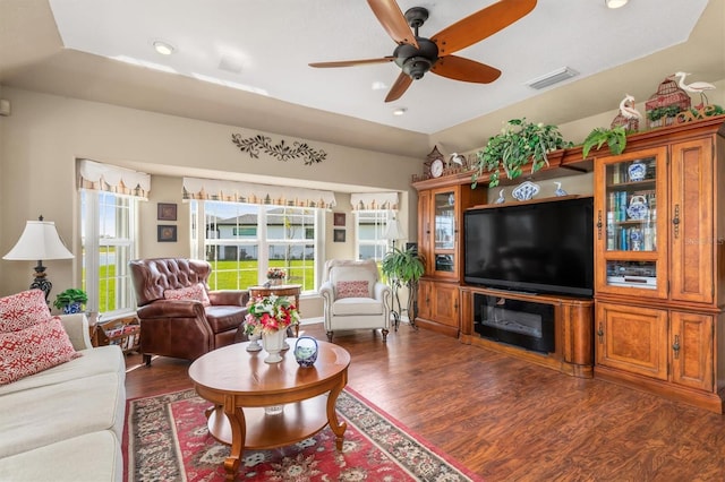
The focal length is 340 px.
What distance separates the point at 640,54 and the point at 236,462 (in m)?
4.26

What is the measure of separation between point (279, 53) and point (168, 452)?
3.00 m

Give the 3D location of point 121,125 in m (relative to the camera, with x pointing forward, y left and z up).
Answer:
(3.47, 2.45, 1.18)

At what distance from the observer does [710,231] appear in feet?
8.63

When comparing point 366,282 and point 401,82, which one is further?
point 366,282

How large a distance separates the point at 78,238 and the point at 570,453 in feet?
15.0

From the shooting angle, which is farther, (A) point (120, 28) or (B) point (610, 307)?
(B) point (610, 307)

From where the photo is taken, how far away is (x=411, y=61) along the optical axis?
6.93 ft

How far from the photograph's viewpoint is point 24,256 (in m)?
2.68

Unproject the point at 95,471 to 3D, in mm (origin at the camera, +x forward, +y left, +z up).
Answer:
(1229, 962, -832)

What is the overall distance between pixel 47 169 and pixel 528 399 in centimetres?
474

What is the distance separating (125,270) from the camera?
4238mm

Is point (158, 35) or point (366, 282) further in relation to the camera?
point (366, 282)

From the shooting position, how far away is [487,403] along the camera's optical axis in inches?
107

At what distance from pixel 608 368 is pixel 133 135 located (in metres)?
5.21

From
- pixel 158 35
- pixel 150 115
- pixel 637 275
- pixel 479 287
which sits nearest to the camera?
pixel 158 35

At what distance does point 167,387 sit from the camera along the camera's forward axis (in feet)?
9.91

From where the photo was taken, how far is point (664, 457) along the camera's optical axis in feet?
6.73

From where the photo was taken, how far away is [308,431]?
2084 mm

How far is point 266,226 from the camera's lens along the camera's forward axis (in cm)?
534

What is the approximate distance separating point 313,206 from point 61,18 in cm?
347

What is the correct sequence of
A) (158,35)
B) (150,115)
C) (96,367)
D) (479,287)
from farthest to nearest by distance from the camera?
(479,287)
(150,115)
(158,35)
(96,367)

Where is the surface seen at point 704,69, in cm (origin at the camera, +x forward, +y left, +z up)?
(288, -289, 145)
